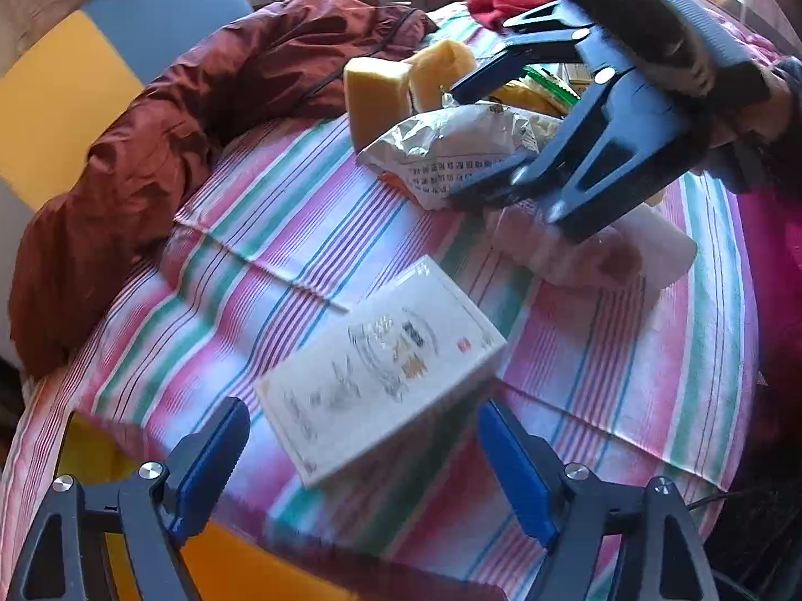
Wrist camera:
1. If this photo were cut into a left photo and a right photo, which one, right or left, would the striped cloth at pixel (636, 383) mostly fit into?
right
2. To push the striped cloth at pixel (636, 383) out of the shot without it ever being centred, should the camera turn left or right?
left
